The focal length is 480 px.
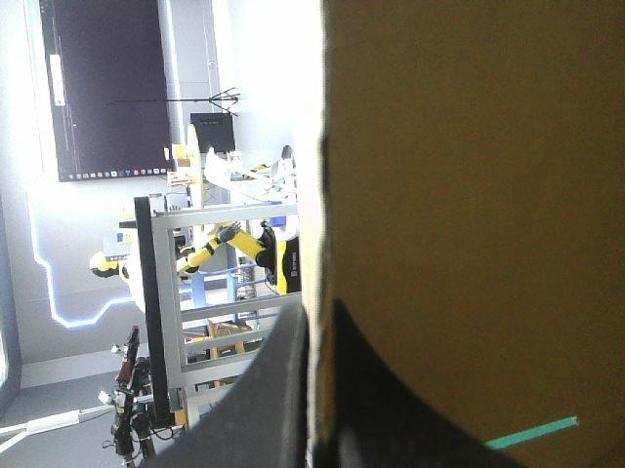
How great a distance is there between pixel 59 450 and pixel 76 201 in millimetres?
2375

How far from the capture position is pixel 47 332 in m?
5.169

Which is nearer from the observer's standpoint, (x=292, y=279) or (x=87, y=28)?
(x=292, y=279)

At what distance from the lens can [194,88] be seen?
17.426 feet

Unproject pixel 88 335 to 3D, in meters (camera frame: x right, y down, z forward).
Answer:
(-2.385, 1.368, 5.279)

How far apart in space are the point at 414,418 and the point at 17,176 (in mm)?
5710

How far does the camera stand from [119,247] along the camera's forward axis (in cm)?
286.5

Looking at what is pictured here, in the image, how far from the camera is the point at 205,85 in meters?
5.337

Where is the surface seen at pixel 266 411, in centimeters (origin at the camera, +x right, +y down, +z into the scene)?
(-0.6, 3.0, 7.2)

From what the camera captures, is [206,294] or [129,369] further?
[206,294]

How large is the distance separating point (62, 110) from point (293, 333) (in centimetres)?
559.6

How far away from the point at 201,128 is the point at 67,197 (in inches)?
61.42

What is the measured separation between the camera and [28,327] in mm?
5113

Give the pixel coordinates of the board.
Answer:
(469,195)

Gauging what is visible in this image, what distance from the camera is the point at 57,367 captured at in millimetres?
5208

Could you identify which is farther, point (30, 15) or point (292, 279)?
point (30, 15)

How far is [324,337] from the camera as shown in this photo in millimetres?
96

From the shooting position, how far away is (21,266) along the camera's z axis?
502.9 cm
